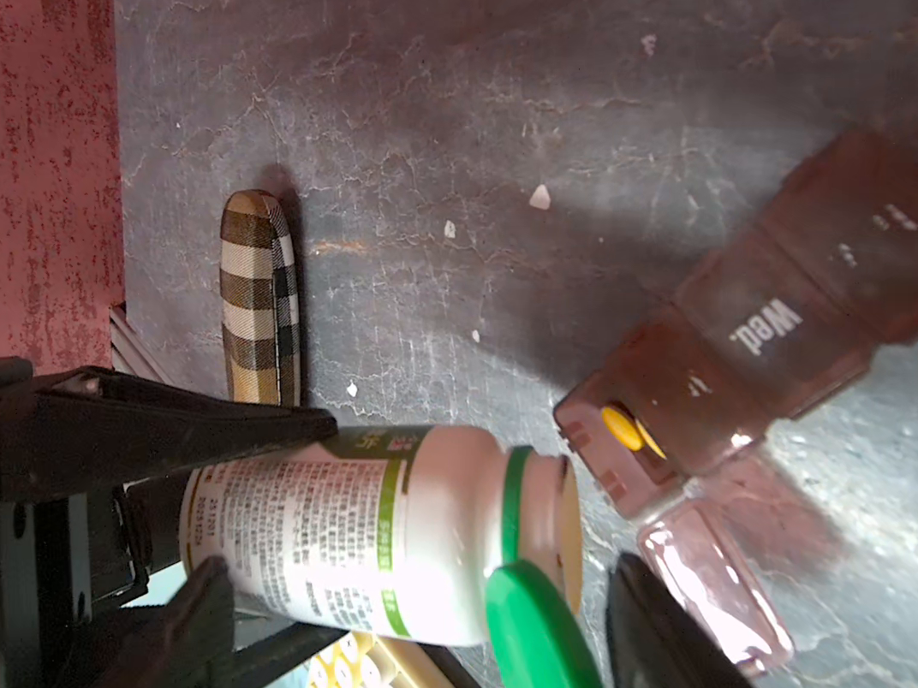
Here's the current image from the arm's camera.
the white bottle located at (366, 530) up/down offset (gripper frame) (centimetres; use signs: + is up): -3
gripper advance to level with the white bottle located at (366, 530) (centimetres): 4
